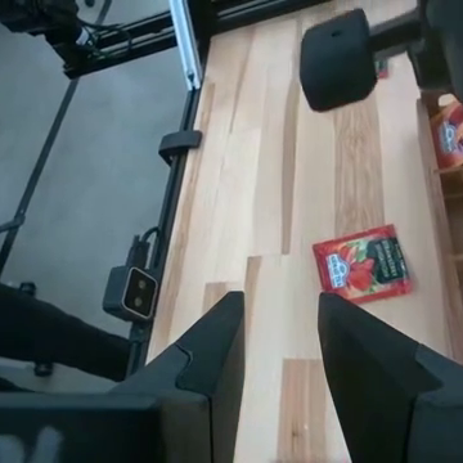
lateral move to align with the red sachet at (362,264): 95 mm to the right
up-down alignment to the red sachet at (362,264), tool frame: 99 mm down
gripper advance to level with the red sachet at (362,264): 240 mm
